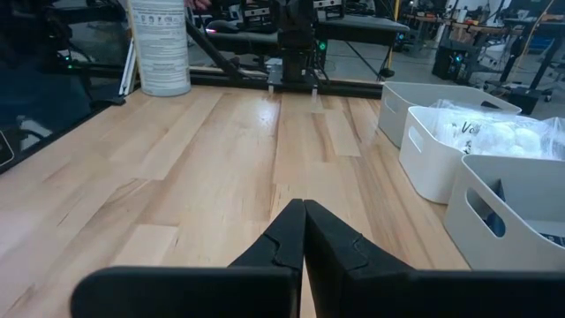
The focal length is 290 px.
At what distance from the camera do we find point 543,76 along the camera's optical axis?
413.6 cm

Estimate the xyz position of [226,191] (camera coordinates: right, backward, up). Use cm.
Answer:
(-6.5, -35.0, -3.7)

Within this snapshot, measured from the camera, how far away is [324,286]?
7.4 centimetres

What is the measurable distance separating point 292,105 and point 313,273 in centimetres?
57.0

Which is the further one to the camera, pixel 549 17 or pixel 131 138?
pixel 549 17

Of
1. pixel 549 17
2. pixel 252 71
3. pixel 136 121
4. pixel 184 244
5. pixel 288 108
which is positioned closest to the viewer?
pixel 184 244

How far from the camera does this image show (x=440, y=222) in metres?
0.329

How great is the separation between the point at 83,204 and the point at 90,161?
97mm

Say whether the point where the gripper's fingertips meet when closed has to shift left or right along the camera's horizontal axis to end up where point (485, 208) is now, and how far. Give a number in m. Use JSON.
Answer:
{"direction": "right", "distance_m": 0.185}

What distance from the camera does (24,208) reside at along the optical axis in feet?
0.982

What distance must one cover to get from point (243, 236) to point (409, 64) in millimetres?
6104

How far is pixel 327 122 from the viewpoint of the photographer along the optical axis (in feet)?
1.855

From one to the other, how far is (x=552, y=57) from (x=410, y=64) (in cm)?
204.7

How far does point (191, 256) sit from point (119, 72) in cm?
62.8

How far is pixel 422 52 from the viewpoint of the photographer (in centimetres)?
553.5

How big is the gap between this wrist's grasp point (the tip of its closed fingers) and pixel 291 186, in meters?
0.258

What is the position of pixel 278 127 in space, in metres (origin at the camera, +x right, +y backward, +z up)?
(-0.003, -0.524, 0.061)

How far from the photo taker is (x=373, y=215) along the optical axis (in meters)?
0.330

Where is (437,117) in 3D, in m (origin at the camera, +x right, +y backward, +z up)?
(0.231, -0.417, 0.065)

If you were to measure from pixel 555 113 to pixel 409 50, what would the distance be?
9.484ft

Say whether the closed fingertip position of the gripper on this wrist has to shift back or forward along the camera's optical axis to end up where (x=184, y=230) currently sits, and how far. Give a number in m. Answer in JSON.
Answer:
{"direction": "forward", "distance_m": 0.180}

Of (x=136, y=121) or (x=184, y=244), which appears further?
(x=136, y=121)

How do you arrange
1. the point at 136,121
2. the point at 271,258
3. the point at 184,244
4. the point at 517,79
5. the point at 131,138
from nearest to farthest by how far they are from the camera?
the point at 271,258 < the point at 184,244 < the point at 131,138 < the point at 136,121 < the point at 517,79

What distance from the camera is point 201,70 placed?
74.5cm

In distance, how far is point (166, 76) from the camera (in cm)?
60.2

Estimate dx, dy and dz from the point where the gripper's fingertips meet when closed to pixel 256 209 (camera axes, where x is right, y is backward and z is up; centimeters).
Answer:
(-3.7, -21.5, -3.7)

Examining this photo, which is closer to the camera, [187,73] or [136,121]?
[136,121]
